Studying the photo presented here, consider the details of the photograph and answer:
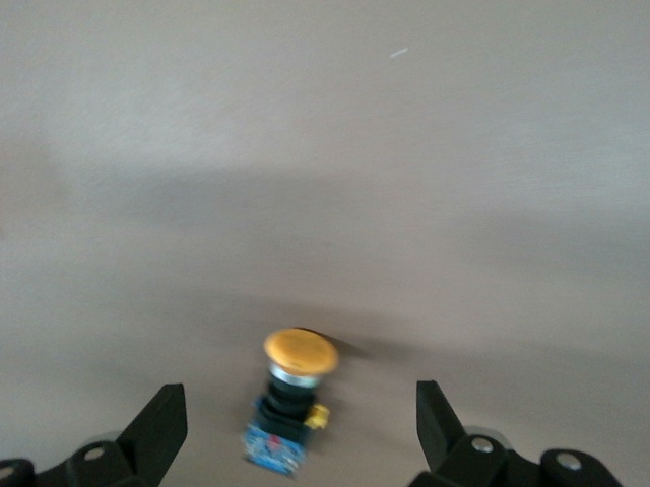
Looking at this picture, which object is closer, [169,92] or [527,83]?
[527,83]

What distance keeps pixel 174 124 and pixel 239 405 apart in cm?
17.9

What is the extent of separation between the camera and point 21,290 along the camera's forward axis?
0.882 ft

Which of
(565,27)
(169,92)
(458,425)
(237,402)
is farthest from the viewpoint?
(237,402)

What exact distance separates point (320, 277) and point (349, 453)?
115 mm

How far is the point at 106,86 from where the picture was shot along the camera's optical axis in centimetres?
23.1

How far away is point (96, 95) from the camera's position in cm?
23.4

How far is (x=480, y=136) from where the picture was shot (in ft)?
0.662

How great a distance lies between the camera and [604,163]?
193 millimetres

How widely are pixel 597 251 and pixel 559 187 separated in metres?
0.039

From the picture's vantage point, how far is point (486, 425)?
0.227 m

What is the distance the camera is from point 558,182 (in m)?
0.199

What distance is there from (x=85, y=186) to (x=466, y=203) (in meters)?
0.230

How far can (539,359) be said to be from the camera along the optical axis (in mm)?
215

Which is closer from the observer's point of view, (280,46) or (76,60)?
(280,46)

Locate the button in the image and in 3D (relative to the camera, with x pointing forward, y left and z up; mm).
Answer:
(291, 401), at (218, 20, -87)

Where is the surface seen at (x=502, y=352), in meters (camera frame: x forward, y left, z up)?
(0.218, -0.098, -0.060)

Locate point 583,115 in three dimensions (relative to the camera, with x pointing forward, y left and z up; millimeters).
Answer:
(191, -126, 64)
